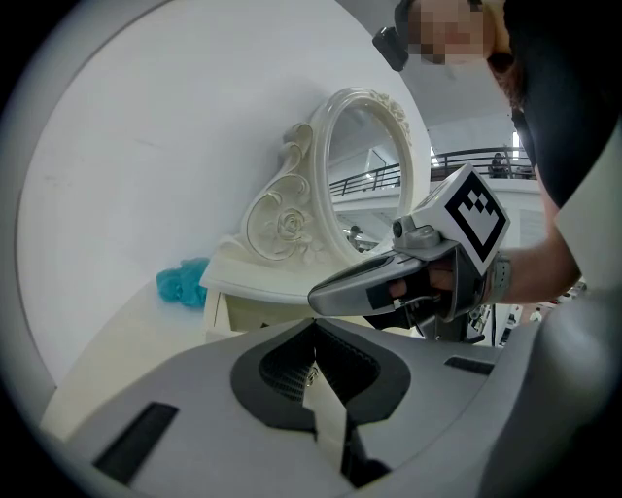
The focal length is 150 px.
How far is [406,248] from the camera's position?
5.09 inches

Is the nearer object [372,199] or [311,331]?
[311,331]

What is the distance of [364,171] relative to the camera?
1.561 ft

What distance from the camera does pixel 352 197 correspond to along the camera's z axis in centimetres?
45.0

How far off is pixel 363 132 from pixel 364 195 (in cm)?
23.0

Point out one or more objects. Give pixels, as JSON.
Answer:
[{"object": "small drawer", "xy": [256, 314]}]

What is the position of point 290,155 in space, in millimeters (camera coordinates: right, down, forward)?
(-48, -197, 276)

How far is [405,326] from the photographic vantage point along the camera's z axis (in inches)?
5.28

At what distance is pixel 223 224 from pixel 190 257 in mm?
91

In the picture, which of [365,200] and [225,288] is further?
[365,200]

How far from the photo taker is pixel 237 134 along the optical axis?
249 millimetres

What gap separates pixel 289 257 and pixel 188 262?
19.8 cm

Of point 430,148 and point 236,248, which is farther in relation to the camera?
point 430,148

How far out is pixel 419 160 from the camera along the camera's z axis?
59.0 centimetres

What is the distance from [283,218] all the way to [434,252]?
0.25m

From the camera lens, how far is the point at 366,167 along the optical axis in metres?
0.48

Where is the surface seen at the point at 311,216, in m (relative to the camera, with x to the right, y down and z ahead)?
(-0.003, -0.073, 0.325)

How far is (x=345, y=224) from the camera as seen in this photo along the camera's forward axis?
43.2 cm
